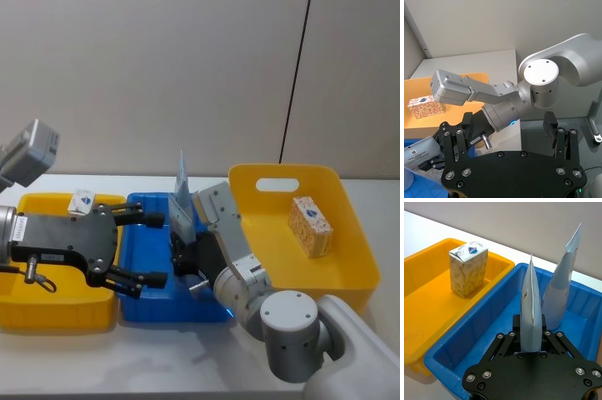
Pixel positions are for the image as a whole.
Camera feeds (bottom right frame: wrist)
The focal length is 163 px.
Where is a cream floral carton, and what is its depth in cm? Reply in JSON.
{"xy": [467, 268], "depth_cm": 25.6}
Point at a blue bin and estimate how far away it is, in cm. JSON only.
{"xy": [485, 325], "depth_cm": 25.7}
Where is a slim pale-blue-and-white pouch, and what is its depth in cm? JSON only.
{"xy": [530, 314], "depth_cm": 13.5}
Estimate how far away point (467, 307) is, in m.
0.21
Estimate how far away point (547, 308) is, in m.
0.25
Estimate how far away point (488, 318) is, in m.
0.26
